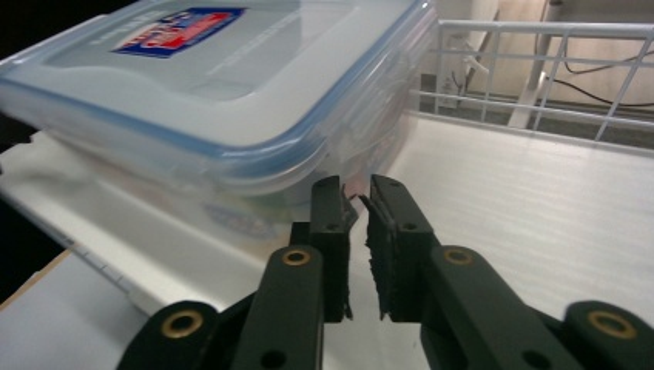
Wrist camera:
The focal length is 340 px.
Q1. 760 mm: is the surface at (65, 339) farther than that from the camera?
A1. no

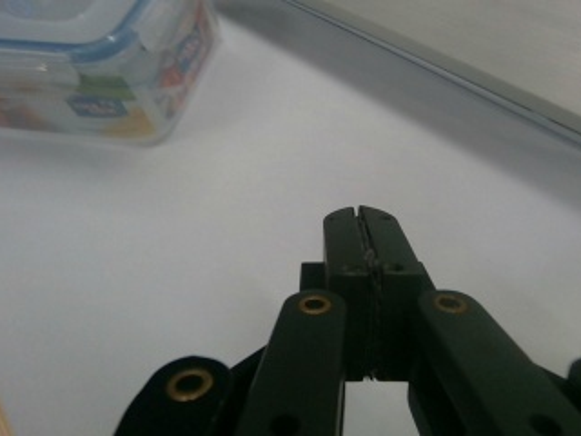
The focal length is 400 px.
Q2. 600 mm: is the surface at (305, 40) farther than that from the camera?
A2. no

